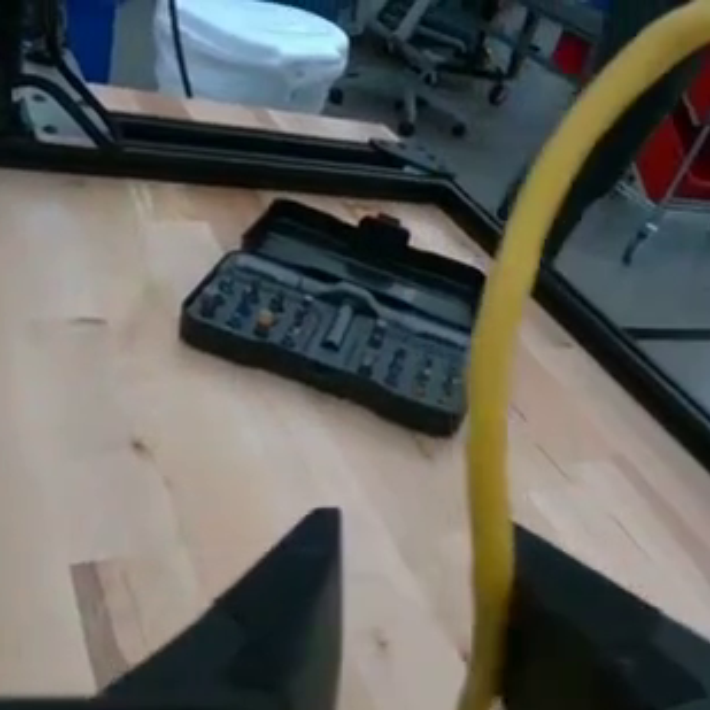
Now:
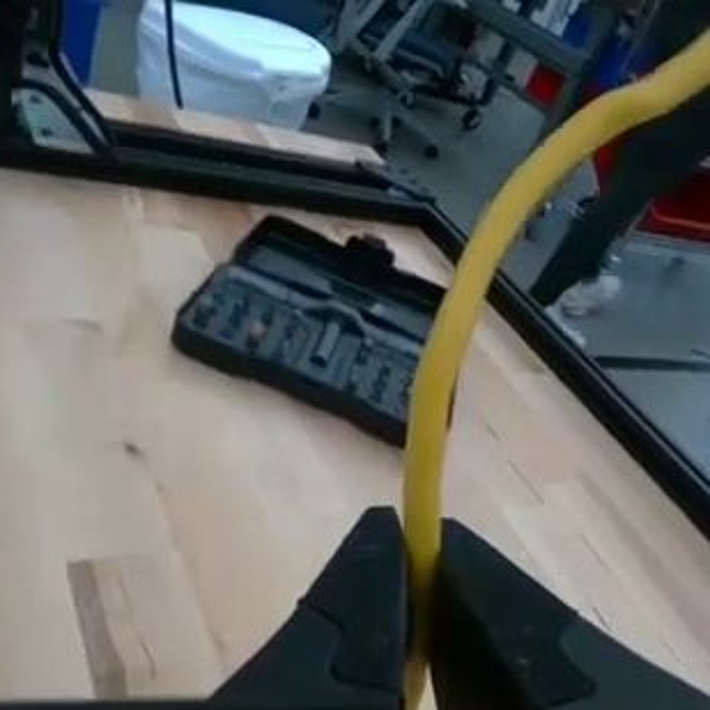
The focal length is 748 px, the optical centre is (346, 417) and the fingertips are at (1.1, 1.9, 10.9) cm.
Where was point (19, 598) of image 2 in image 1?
[20, 604]
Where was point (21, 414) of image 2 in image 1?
[25, 416]
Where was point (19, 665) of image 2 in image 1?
[20, 672]
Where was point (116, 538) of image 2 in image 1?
[121, 539]
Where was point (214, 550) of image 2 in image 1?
[223, 546]
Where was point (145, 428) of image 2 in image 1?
[152, 424]
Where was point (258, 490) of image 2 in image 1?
[269, 482]
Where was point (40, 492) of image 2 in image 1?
[43, 495]
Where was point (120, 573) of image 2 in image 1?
[126, 573]
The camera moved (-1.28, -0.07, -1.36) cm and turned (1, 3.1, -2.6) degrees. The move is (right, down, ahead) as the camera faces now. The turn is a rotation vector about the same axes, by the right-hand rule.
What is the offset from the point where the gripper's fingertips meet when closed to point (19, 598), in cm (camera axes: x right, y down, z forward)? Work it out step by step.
In image 1: (20, 604)
Lens distortion: small
Without the rotation = (20, 604) rotated by (-1, -3.1, 2.6) degrees = (-40, 607)
Parallax in x = -40 - 19 = -59 px
Pixels from centre = -40 - 346 = -386 px
Depth = (focal length * move right - pixels from centre * move ahead) / parallax = (748 * (-1.28) - (-386) * (-1.36)) / (-59) = (-957.44 - 524.96) / (-59) = -1482.4 / (-59) = 25.1 cm
Right of the camera = (x - centre x) * depth / focal length = (19 - 346) * 25.1 / 748 = -11.0 cm
Down from the camera = (y - centre y) * depth / focal length = (598 - 417) * 25.1 / 748 = 6.1 cm
From the fingertips = (right, down, depth) - fingertips = (-11.0, 6.1, 25.1) - (1.1, 1.9, 10.9) = (-12.1, 4.2, 14.2) cm
Is that point where the fingertips would close? no
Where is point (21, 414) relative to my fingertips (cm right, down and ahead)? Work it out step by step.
In image 1: (25, 416)
Lens distortion: small
Without the rotation = (25, 416) rotated by (-1, -3.1, 2.6) degrees = (-24, 413)
Parallax in x = -24 - 21 = -45 px
Pixels from centre = -24 - 346 = -370 px
Depth = (focal length * move right - pixels from centre * move ahead) / parallax = (748 * (-1.28) - (-370) * (-1.36)) / (-45) = (-957.44 - 503.2) / (-45) = -1460.64 / (-45) = 32.5 cm
Right of the camera = (x - centre x) * depth / focal length = (21 - 346) * 32.5 / 748 = -14.1 cm
Down from the camera = (y - centre y) * depth / focal length = (414 - 417) * 32.5 / 748 = -0.1 cm
From the fingertips = (right, down, depth) - fingertips = (-14.1, -0.1, 32.5) - (1.1, 1.9, 10.9) = (-15.2, -2.0, 21.6) cm
Is that point where the fingertips would close? no
